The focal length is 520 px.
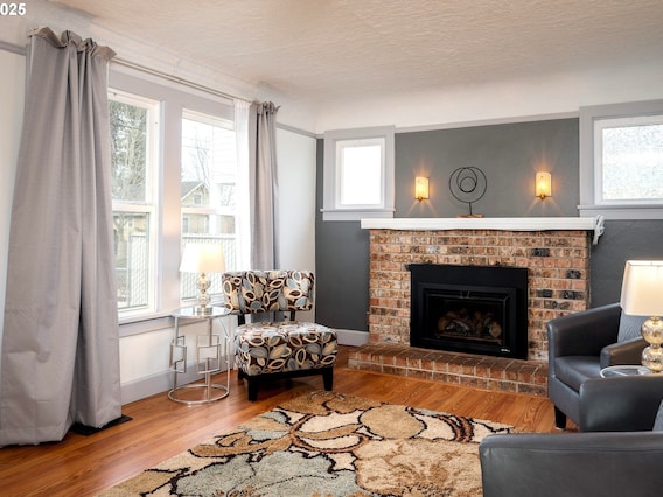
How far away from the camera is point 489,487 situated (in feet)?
4.60

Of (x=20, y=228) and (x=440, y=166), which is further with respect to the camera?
(x=440, y=166)

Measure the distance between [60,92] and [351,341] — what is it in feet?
11.7

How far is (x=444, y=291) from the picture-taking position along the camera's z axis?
4.84m

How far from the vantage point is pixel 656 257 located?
4187 millimetres

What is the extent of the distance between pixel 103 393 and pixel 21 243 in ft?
3.33

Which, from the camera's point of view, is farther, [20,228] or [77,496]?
[20,228]

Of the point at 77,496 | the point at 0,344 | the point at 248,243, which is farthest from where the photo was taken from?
the point at 248,243

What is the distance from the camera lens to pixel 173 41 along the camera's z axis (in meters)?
3.74

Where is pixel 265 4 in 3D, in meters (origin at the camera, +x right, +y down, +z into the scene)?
(-0.39, -1.46, 3.13)

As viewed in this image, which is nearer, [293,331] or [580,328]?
[580,328]

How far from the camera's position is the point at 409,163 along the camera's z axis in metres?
5.22

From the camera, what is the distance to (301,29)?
138 inches

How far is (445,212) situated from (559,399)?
2.39 m

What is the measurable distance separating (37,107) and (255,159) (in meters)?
1.93

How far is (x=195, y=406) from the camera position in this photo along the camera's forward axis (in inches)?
142

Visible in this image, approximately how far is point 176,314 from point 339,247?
227 cm

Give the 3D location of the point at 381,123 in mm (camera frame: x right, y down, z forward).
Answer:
(510, -1285, 5340)

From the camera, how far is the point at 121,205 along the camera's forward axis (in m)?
3.70

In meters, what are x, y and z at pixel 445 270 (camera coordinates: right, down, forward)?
(1.06, 0.20, 4.83)

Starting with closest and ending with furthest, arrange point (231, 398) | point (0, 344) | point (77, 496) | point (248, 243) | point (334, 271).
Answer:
point (77, 496)
point (0, 344)
point (231, 398)
point (248, 243)
point (334, 271)

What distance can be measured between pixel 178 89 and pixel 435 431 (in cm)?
310

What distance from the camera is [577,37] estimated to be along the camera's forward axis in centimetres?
356
